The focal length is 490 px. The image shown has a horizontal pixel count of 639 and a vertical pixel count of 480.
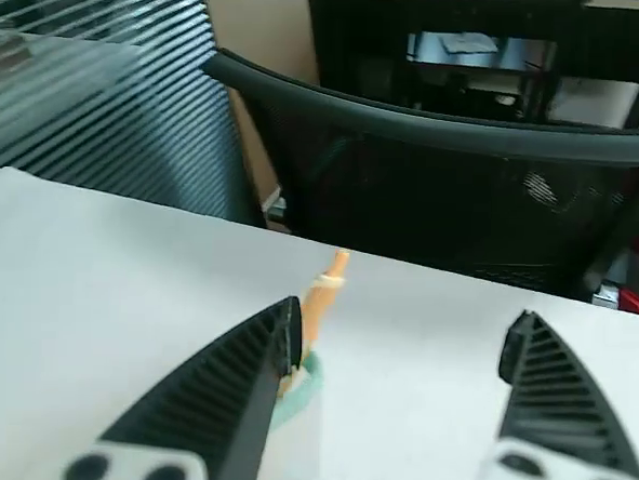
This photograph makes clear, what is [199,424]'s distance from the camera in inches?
3.46

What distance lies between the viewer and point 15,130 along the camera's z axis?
763 millimetres

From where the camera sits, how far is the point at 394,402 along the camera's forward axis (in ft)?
1.32

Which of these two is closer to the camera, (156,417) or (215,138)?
(156,417)

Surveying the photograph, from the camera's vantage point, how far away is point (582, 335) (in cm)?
44.3

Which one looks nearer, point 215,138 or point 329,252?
point 329,252

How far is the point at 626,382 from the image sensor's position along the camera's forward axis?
41.2 centimetres

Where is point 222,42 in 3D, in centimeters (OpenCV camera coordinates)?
(-21.8, -44.3, 110.0)

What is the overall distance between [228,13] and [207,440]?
3.791ft

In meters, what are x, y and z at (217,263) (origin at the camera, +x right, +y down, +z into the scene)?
(-0.104, 0.024, 0.504)

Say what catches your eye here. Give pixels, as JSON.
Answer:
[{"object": "black mesh chair", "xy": [458, 203]}]

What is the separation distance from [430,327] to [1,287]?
42.8cm

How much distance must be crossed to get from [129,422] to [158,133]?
104.1 centimetres

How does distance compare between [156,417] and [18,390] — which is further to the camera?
[18,390]

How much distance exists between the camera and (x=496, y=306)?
1.517 ft

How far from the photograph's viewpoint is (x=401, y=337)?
0.44 meters

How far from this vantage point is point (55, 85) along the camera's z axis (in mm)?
814

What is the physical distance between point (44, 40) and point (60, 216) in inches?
14.84
